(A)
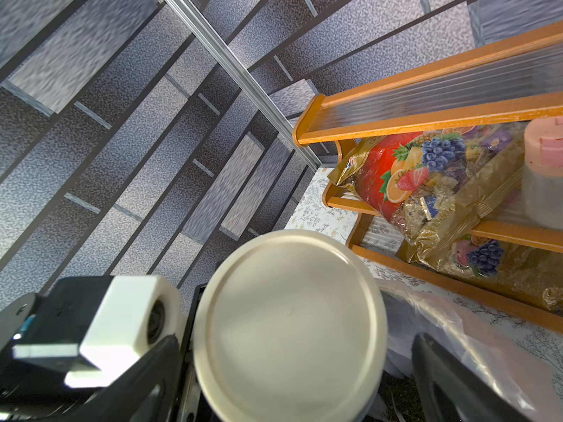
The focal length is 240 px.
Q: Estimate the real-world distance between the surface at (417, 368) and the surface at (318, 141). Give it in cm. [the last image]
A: The vector from the surface at (417, 368) to the surface at (318, 141) has a length of 34.7 centimeters.
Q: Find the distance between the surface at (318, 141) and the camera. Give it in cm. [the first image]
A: The surface at (318, 141) sits 39.5 centimeters from the camera.
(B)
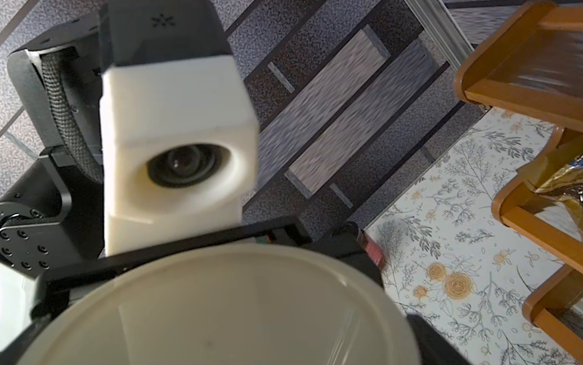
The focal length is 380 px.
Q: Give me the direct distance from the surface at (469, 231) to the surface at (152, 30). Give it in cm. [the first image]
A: In the real scene, the surface at (469, 231) and the surface at (152, 30) are separated by 76.2 centimeters, point to point.
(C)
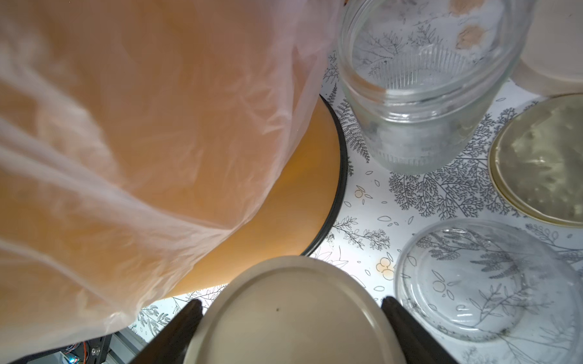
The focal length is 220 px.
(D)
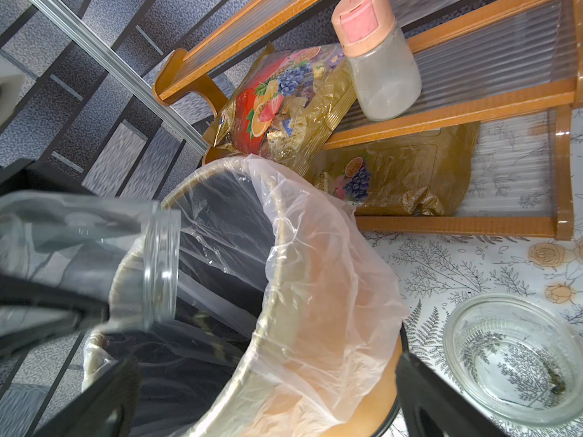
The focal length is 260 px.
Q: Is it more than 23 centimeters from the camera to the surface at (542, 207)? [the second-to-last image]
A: No.
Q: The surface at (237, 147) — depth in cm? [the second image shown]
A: Seen from the camera, the surface at (237, 147) lies at a depth of 8.3 centimeters.
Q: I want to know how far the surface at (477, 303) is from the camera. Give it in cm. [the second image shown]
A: The camera is separated from the surface at (477, 303) by 59.1 centimeters.
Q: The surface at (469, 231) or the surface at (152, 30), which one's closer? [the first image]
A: Of the surface at (152, 30) and the surface at (469, 231), nearest the camera position is the surface at (469, 231).
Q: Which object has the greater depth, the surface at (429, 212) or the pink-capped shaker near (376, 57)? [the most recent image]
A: Comparing how far the surface at (429, 212) and the pink-capped shaker near (376, 57) are from the camera, the farther is the surface at (429, 212).
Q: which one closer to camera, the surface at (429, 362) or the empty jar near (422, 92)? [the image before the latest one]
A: Out of the surface at (429, 362) and the empty jar near (422, 92), closest to the camera is the surface at (429, 362).
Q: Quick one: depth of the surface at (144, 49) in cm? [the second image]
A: By my estimate, the surface at (144, 49) is 7.9 centimeters from the camera.
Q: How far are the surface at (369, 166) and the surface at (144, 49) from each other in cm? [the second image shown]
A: Straight-line distance, the surface at (369, 166) to the surface at (144, 49): 76.8 centimeters.
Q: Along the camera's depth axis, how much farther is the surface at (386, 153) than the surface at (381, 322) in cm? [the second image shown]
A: The range offset of the surface at (386, 153) beyond the surface at (381, 322) is 72.9 centimeters.
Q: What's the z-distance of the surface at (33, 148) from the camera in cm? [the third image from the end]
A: The camera depth at the surface at (33, 148) is 60.4 centimeters.
